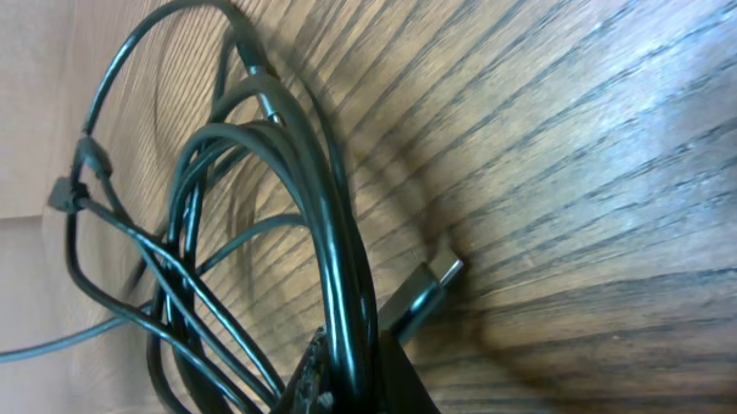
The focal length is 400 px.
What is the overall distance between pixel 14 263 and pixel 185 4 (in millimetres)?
843

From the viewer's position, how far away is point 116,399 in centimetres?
43.2

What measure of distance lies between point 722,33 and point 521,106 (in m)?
0.033

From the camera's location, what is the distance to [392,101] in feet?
0.363

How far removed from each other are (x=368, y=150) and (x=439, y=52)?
0.114 ft

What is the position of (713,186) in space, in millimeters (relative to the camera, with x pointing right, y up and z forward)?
(57, 3, 64)

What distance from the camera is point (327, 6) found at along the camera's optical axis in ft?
0.410

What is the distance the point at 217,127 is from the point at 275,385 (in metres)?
0.093

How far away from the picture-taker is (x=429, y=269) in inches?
4.08

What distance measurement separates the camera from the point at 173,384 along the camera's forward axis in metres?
0.279

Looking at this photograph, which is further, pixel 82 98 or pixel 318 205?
pixel 82 98

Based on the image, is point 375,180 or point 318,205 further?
point 375,180

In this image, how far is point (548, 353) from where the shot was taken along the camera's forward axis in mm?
87

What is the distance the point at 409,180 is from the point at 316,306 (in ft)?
0.216

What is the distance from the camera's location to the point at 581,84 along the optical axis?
3.00 inches

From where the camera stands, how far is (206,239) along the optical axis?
21.1cm

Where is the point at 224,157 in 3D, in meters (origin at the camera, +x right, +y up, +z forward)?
(-0.064, 0.022, 0.176)

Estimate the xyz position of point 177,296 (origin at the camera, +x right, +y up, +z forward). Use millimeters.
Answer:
(-82, -38, 169)

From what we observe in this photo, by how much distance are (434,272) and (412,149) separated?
33 mm

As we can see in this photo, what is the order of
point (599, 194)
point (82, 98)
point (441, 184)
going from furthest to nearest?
point (82, 98), point (441, 184), point (599, 194)

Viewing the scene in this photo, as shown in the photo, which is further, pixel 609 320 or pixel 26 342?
pixel 26 342

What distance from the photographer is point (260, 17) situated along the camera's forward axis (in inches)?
6.02

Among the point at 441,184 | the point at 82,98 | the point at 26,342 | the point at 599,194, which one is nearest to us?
the point at 599,194
